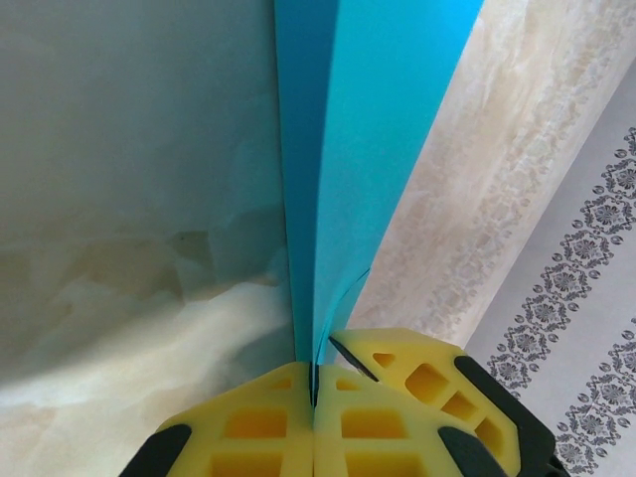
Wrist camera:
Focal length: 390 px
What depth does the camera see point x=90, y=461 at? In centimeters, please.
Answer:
Somewhere near 10 centimeters.
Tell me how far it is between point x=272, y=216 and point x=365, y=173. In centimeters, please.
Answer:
Approximately 4 centimeters.
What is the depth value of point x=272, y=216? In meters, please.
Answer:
Looks like 0.11 meters.
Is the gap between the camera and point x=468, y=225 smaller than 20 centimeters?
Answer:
no
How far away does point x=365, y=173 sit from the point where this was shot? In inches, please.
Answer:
Somewhere near 5 inches.
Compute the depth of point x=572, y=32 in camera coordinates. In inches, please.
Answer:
9 inches from the camera.
